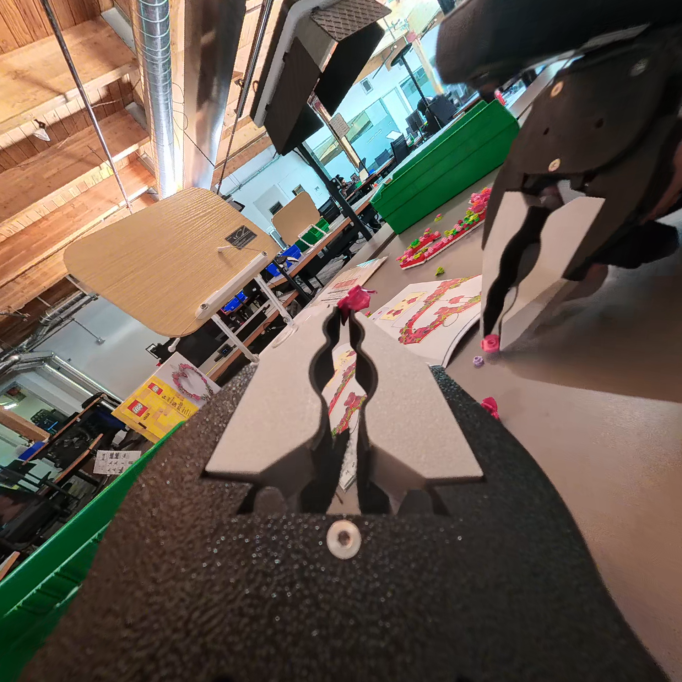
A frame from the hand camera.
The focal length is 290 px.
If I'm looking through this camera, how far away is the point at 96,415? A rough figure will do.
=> 4882 millimetres.
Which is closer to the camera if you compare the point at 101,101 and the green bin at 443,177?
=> The green bin at 443,177.
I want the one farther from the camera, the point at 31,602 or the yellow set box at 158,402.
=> The yellow set box at 158,402.
